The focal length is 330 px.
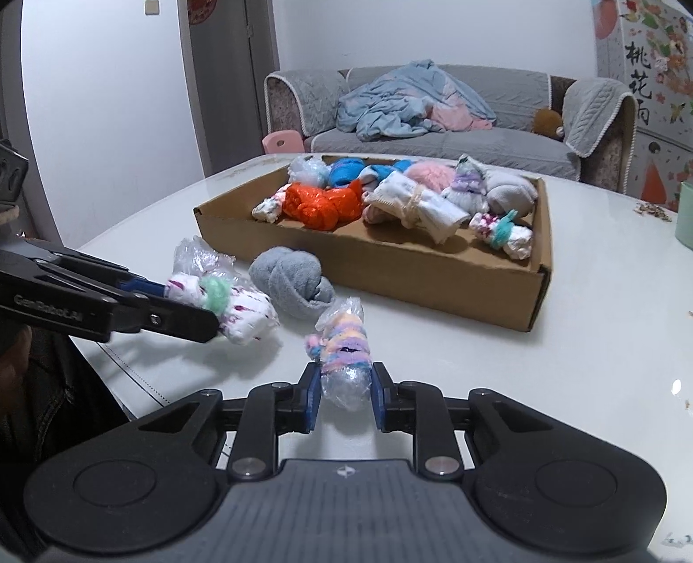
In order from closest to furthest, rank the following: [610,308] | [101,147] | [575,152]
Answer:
[610,308]
[575,152]
[101,147]

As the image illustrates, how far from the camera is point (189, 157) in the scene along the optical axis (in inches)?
57.20

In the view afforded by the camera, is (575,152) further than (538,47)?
No

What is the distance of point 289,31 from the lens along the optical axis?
5.729ft

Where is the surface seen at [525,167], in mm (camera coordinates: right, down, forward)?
(671, -436, 1051)

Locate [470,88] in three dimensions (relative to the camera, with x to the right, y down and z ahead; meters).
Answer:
(0.659, -1.034, 1.432)

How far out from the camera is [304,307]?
0.661 feet

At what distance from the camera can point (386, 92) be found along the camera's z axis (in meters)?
1.403

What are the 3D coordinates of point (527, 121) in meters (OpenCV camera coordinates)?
(0.933, -0.839, 1.358)

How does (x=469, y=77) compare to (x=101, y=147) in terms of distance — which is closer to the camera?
(x=101, y=147)

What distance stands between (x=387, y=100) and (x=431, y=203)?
1.347 metres

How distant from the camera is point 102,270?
0.568 feet

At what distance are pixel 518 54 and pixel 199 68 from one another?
211.6 centimetres

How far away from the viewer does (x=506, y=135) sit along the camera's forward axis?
1235 millimetres

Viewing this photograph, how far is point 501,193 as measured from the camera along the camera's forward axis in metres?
0.282

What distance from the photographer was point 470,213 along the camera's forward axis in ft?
0.998

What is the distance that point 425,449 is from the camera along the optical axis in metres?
0.062

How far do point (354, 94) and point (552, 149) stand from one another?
1009 millimetres

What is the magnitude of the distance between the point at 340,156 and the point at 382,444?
0.403 meters

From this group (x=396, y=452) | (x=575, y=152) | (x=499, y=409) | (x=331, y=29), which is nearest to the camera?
(x=499, y=409)

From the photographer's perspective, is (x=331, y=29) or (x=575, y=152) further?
(x=331, y=29)

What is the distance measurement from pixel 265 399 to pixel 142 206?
1.544m

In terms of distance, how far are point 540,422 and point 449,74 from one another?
1903 mm
